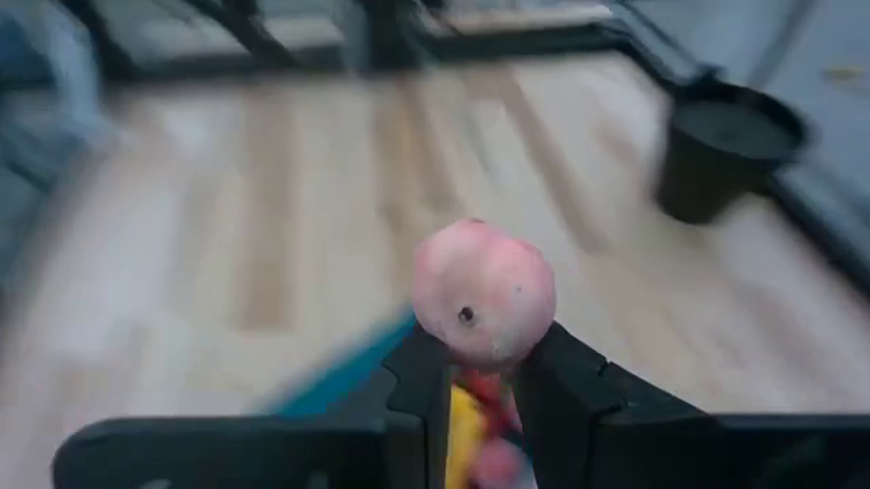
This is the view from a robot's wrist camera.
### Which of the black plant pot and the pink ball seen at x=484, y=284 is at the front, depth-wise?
The pink ball.

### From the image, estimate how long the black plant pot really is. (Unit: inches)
Roughly 5.3 in.

